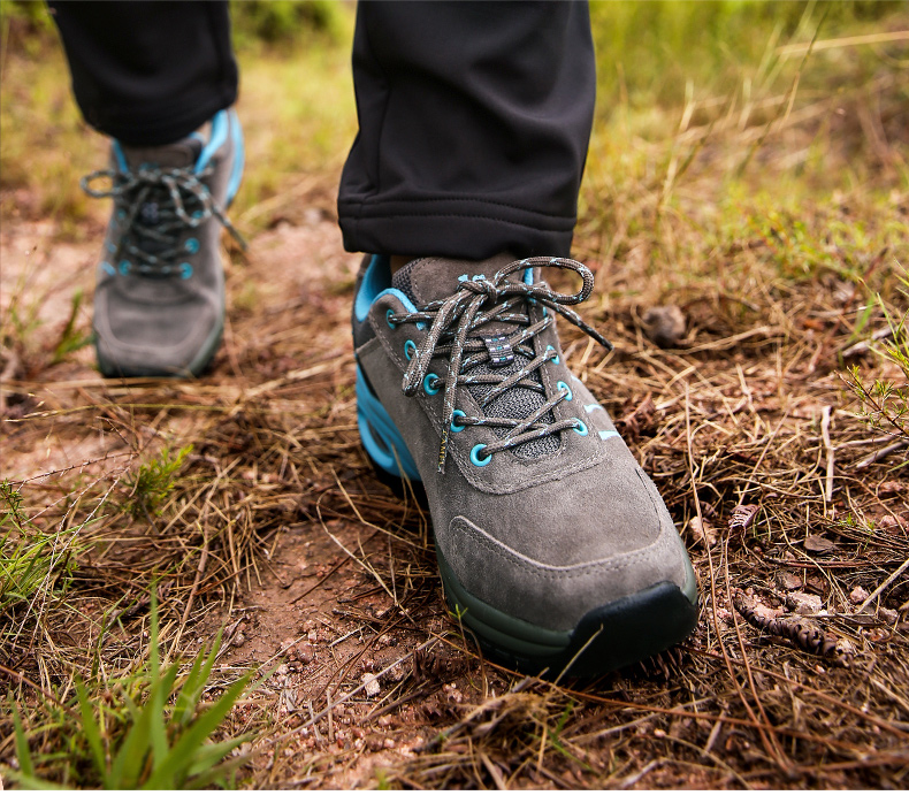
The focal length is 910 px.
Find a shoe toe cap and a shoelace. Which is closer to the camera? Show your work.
Shoe toe cap: pixel (567, 561), depth ≈ 37.3 cm
Shoelace: pixel (476, 351), depth ≈ 43.3 cm
Compare the depths: 37.3 < 43.3
Closer to the camera: shoe toe cap
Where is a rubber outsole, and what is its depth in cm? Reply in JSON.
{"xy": [185, 373], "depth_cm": 61.0}
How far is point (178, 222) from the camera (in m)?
0.63
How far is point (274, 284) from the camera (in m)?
0.77
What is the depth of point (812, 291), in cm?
58.1
